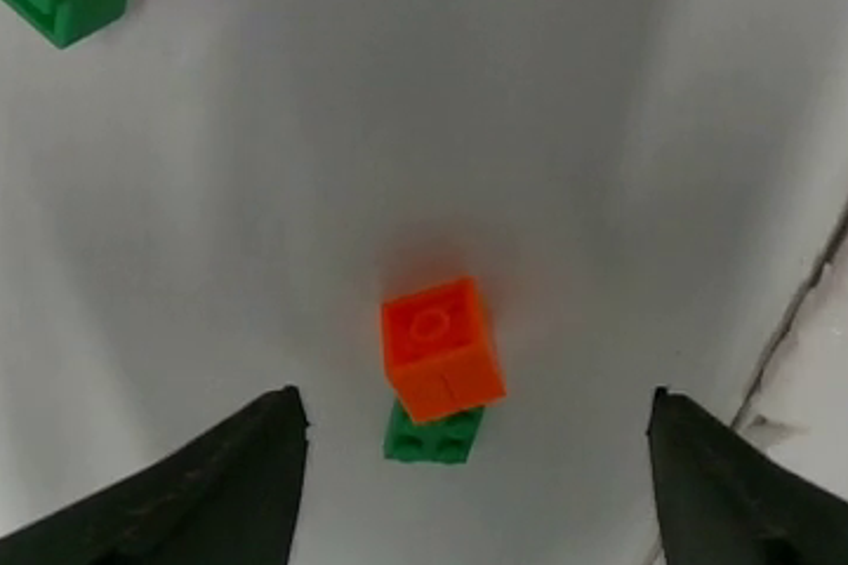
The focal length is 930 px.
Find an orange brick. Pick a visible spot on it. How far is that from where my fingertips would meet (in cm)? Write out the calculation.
Where the fingertips would meet: pixel (473, 410), depth ≈ 14.9 cm
Orange brick: pixel (436, 330), depth ≈ 14.3 cm
Forward = object depth − fingertip depth = 14.3 − 14.9 = -0.6 cm
Right of the fingertips ≈ -0.5 cm
Down from the fingertips ≈ -1.3 cm
Distance = √(forward² + right² + down²) = √((-0.6)² + (-0.5)² + (-1.3)²) = 1.5 cm
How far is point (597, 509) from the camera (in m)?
0.20
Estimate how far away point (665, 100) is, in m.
0.13
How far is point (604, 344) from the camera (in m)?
0.16
